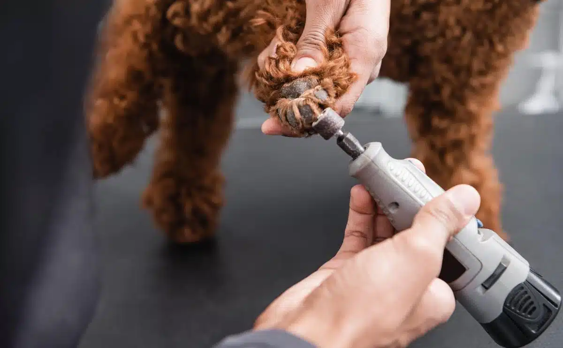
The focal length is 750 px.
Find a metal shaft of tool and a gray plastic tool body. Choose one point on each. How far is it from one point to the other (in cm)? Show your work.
Metal shaft of tool: at (335, 130), depth: about 40.9 cm
Gray plastic tool body: at (464, 247), depth: about 41.5 cm
Offset in the image plane: about 9.6 cm
Depth offset = 41.5 - 40.9 = 0.6 cm
Distance = sqrt(offset in the image plane^2 + depth offset^2) = sqrt(9.6^2 + 0.6^2) = 9.6 cm
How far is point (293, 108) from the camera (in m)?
0.415
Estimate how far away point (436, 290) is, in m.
0.398
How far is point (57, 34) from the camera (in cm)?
39.7
